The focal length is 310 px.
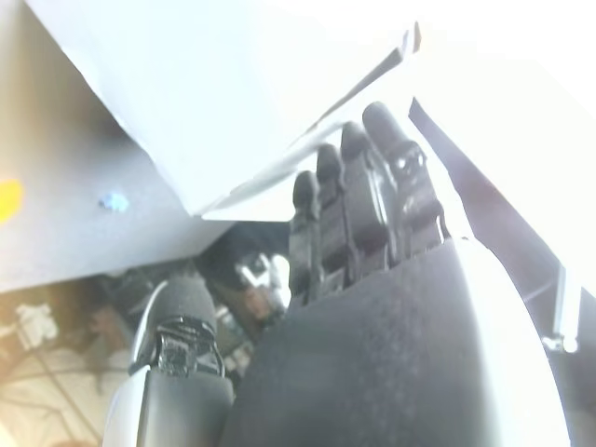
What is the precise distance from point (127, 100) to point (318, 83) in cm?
9.5

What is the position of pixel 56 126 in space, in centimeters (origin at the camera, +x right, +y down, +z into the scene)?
(-21.6, -9.2, 24.8)

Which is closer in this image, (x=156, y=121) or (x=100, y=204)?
(x=156, y=121)

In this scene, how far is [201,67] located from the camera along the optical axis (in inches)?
5.51

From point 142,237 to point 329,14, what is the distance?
50.6cm

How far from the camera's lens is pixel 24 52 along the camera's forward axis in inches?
7.43

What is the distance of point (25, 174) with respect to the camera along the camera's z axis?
26.4cm

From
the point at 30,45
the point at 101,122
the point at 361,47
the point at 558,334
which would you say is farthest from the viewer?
the point at 558,334

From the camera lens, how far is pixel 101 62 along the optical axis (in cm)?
15.1

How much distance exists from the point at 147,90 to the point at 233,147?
5.3cm

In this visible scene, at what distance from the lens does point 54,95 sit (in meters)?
0.23

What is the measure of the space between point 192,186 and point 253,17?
0.08 meters

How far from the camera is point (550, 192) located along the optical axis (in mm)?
379

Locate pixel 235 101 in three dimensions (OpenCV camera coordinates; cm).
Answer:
(-3.8, -6.1, 13.8)

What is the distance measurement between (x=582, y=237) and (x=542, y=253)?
0.07 m

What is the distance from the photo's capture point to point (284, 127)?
13.4 centimetres

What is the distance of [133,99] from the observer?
0.15 m

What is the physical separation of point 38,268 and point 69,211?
114mm

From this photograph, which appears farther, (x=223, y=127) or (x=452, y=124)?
(x=452, y=124)

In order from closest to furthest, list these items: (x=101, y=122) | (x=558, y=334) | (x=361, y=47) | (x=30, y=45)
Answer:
(x=361, y=47)
(x=30, y=45)
(x=101, y=122)
(x=558, y=334)

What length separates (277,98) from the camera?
0.13 meters

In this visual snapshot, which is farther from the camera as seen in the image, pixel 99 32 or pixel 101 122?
pixel 101 122

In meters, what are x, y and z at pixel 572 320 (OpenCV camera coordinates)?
(0.356, 0.116, 0.424)
